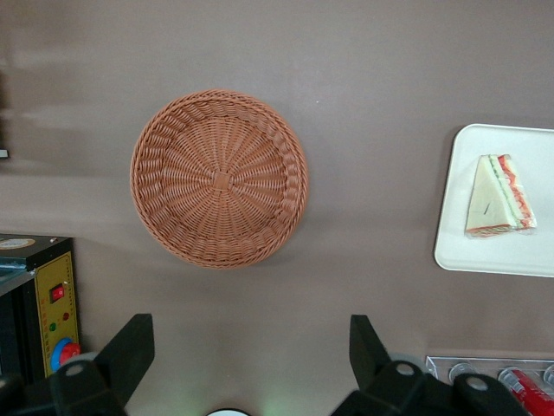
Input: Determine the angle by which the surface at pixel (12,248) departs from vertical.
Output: 1 degree
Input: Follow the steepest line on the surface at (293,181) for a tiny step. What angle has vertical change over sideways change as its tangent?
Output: 55 degrees
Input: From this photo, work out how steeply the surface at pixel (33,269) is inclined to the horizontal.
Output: 89 degrees
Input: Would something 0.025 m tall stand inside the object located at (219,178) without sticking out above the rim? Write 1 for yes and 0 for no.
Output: 1
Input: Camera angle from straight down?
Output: 11 degrees
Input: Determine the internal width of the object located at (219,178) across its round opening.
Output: 0.274 m
